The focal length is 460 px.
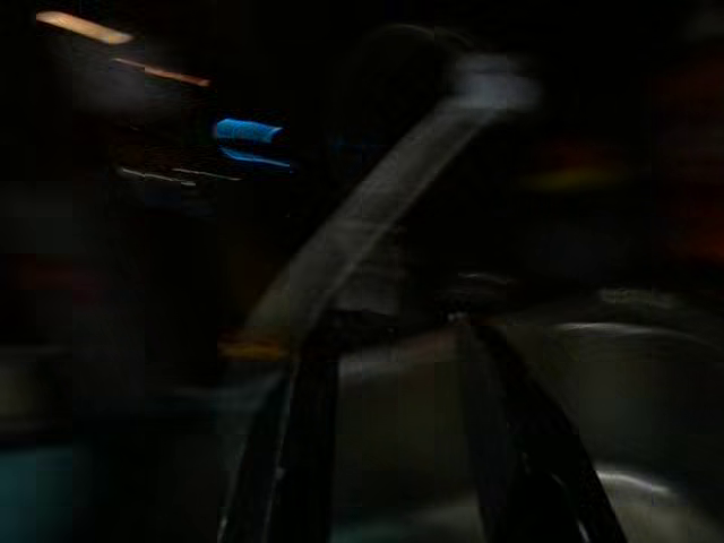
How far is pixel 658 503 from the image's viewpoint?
17.76 inches

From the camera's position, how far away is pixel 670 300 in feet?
1.475

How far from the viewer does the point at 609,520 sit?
6.2cm

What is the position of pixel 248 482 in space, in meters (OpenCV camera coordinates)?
(-0.015, 0.031, 0.061)

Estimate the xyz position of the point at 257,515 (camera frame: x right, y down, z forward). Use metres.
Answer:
(-0.014, 0.035, 0.061)

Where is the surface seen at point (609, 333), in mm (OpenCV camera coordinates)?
(254, 78, 454)

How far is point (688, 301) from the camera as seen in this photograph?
43.6cm

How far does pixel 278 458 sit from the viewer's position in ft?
0.210

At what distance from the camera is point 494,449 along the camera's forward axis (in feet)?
0.230

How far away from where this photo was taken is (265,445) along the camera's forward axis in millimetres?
67

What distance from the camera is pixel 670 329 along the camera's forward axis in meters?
0.425

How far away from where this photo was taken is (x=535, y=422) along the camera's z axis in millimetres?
71
